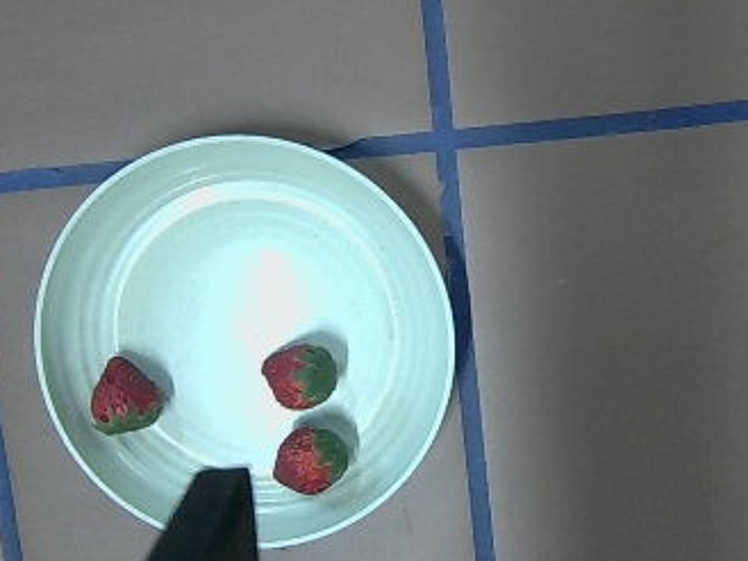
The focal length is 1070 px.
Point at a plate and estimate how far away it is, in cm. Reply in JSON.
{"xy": [233, 248], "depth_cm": 51.1}
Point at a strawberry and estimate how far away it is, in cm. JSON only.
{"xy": [126, 403], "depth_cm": 49.5}
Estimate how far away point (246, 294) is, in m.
0.515
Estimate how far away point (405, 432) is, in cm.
51.3
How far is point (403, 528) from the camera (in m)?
0.536
